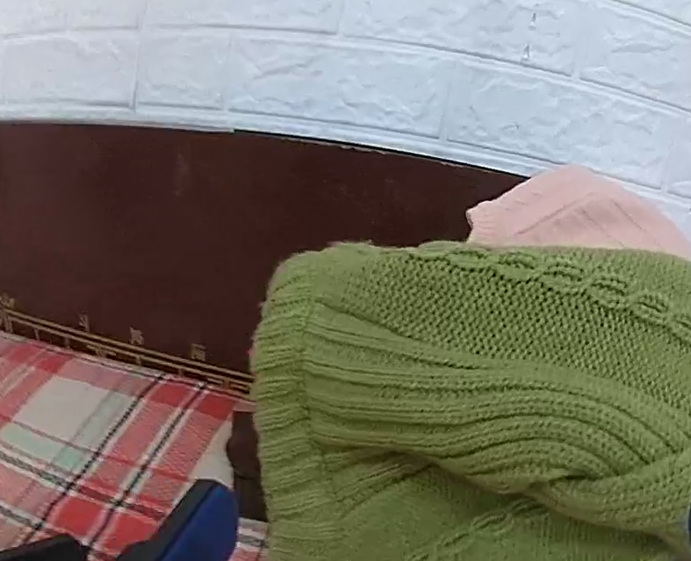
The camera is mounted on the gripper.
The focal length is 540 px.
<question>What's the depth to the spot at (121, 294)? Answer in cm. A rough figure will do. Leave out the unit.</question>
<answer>52</answer>
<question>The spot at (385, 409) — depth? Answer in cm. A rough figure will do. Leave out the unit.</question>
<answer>24</answer>
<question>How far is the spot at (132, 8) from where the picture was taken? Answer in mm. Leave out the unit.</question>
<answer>444</answer>
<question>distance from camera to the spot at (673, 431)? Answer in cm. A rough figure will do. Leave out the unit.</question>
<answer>19</answer>
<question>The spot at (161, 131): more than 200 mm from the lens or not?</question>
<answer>yes</answer>
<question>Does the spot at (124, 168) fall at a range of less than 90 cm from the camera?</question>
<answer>yes</answer>
